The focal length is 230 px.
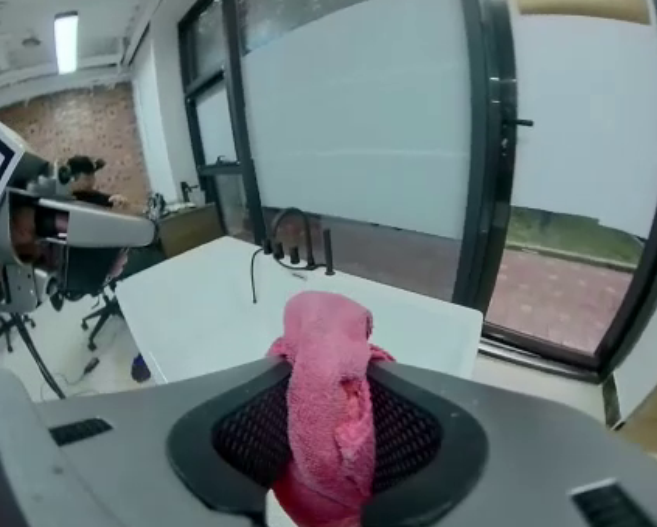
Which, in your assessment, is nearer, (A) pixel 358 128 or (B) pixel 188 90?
(A) pixel 358 128

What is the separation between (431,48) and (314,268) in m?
1.069

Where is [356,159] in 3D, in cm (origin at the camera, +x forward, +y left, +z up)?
(115.7, -14.5, 54.9)

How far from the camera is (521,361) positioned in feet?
3.155

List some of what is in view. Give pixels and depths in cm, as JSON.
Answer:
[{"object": "cloth", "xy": [323, 408], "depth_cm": 9.2}]

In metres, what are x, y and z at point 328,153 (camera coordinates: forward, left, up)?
(1.235, 0.004, 0.621)

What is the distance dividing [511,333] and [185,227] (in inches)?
80.88

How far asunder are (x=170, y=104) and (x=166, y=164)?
0.565 meters

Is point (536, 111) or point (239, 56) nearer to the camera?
point (536, 111)

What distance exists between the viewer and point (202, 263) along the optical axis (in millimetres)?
1214

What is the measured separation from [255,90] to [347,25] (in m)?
0.769

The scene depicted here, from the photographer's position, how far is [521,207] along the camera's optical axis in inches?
32.01

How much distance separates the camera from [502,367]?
100.1 cm

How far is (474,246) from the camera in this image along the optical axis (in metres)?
0.961

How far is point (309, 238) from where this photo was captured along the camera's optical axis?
3.113 ft

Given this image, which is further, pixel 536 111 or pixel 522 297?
pixel 522 297

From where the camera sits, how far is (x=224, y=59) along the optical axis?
125.5 centimetres

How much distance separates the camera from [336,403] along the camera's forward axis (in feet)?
0.306
